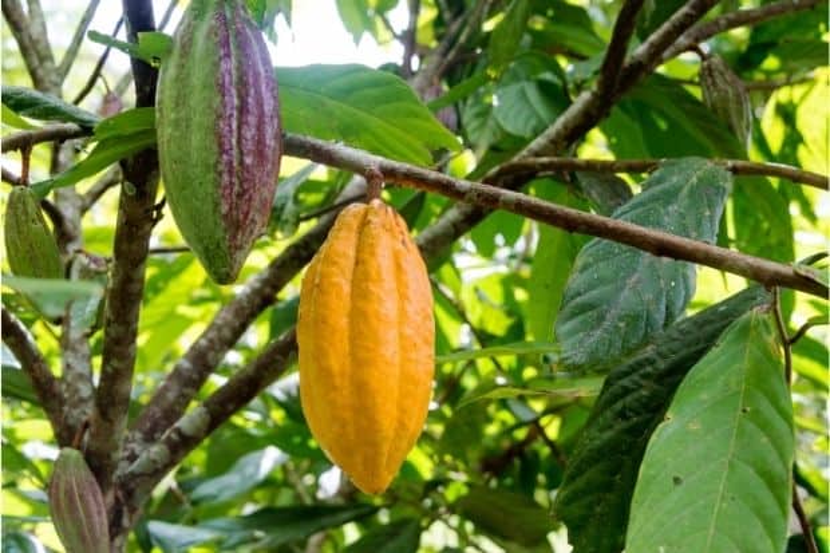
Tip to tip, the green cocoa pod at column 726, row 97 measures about 3.6 inches.
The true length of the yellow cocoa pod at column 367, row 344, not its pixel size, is 7.0 inches.
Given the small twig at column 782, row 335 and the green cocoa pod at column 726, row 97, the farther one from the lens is the green cocoa pod.
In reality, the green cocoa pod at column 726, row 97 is 1.6 inches wide.
